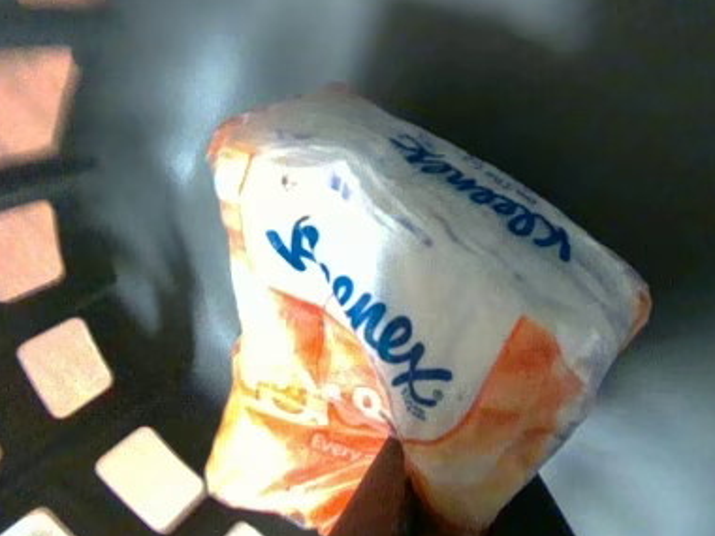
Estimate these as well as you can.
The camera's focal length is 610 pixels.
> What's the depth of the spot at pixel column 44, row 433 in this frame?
4.7 inches
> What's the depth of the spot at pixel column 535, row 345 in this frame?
2.6 inches
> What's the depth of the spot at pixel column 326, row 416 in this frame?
3.4 inches
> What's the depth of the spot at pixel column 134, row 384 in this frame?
5.2 inches
